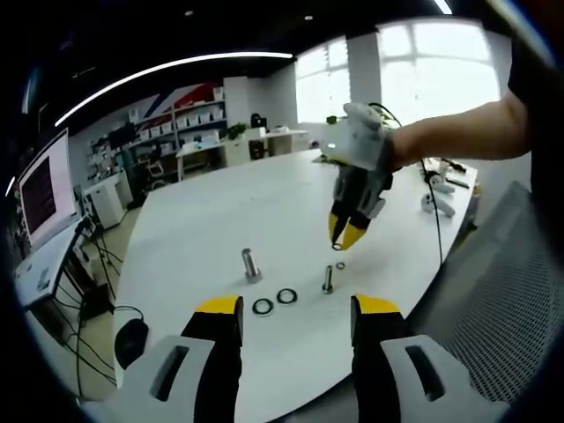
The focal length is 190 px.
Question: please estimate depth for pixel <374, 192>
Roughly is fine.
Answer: 0.24 m

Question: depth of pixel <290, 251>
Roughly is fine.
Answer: 0.41 m

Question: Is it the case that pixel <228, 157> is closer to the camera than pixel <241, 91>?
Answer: yes

